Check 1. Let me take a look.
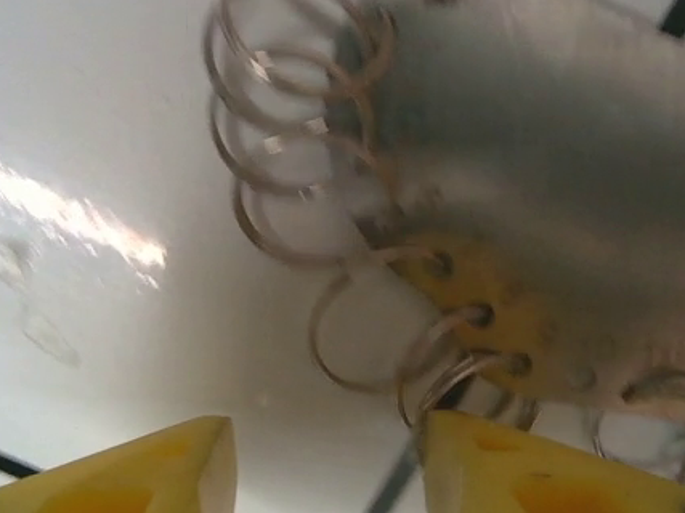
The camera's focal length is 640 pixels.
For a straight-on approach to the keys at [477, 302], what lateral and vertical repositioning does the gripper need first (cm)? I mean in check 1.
2.3 to the right, 1.7 up

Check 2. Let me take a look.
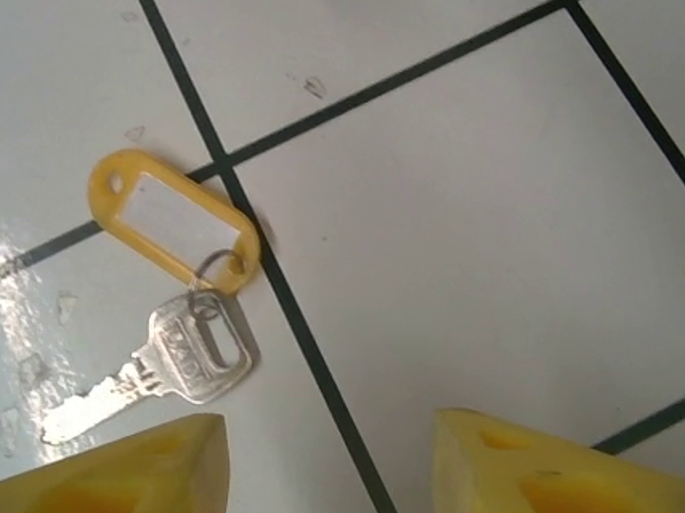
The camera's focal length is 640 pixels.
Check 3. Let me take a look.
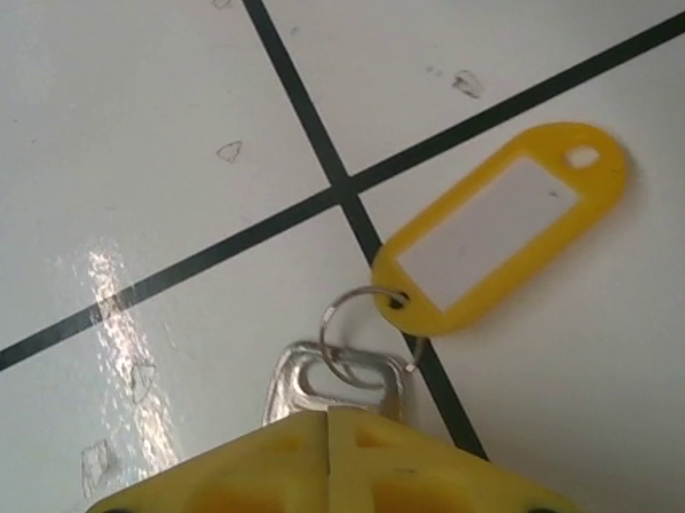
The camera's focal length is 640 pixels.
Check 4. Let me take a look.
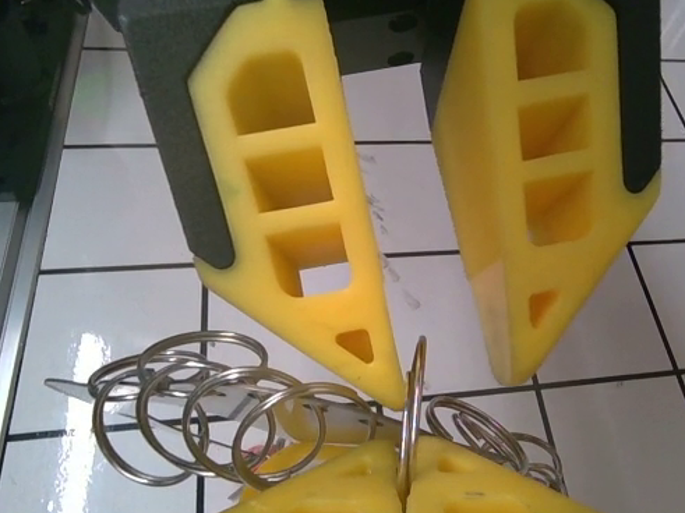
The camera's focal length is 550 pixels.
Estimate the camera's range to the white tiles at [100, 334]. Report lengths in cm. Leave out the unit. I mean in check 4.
32.1

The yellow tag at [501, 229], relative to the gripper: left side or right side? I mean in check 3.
right

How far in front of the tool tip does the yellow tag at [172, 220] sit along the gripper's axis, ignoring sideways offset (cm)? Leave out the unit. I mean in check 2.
7.3

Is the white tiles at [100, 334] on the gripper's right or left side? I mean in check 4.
left

